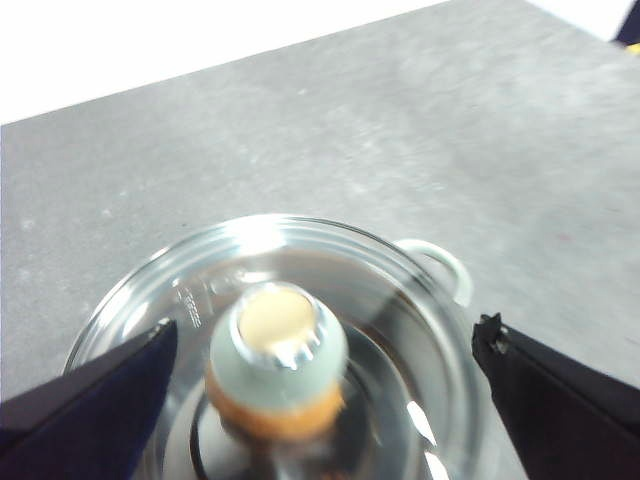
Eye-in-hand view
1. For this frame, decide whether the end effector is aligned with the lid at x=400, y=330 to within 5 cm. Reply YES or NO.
NO
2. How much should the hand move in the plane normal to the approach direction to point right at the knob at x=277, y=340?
You'd move 2.3 cm left and 4.7 cm down.
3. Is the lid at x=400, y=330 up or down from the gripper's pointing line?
Move down.
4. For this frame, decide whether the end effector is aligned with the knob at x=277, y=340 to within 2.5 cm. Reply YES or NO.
NO
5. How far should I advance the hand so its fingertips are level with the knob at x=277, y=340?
About 6.8 cm along the axis.
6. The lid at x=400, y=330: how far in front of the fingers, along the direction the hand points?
17.2 cm forward.
